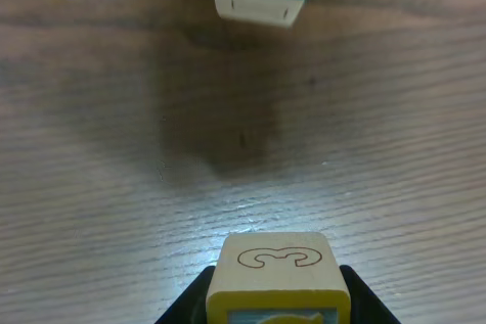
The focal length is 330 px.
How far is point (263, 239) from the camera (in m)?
0.086
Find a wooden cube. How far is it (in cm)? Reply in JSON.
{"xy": [277, 295], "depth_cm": 6.5}
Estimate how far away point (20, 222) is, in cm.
13.5
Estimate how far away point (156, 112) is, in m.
0.134
